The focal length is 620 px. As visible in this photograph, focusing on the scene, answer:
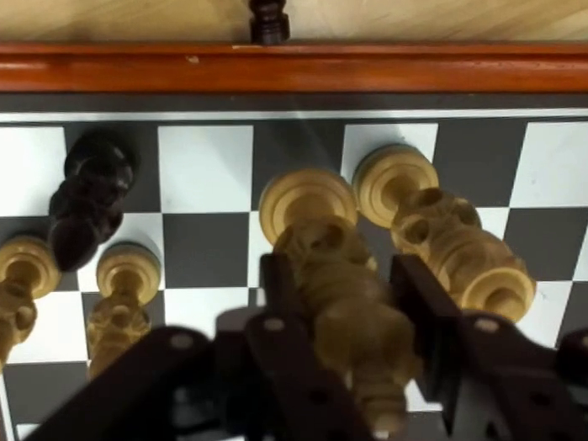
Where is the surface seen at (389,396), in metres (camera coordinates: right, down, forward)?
(0.020, 0.038, 0.136)

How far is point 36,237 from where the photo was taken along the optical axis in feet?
0.87

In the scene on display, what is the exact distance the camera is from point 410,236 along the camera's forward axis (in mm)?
225

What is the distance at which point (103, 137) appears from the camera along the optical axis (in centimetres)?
25.2

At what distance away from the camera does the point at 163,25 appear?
0.26m

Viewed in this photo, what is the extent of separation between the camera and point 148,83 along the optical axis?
25.1 centimetres

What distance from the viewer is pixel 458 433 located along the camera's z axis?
12.5cm

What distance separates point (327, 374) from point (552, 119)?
21.6 cm

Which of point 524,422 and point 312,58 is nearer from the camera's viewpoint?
point 524,422

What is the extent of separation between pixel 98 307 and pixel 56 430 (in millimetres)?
150

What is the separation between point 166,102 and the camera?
25.1cm

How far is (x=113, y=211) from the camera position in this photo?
21.2 cm

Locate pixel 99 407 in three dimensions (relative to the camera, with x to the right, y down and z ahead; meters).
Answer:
(-0.031, 0.030, 0.095)

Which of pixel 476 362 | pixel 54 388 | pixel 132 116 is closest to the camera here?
pixel 476 362

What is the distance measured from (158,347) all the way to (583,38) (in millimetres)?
251

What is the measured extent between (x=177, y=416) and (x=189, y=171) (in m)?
0.17

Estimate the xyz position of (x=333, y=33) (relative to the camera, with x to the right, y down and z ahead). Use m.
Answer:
(0.016, -0.080, 0.267)

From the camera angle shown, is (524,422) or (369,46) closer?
(524,422)

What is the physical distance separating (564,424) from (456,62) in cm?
20.1

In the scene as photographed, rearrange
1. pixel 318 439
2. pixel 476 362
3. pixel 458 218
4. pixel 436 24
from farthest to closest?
pixel 436 24 > pixel 458 218 > pixel 476 362 > pixel 318 439

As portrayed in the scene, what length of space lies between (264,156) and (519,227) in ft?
0.41

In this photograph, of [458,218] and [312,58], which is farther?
[312,58]

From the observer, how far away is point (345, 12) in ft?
0.87
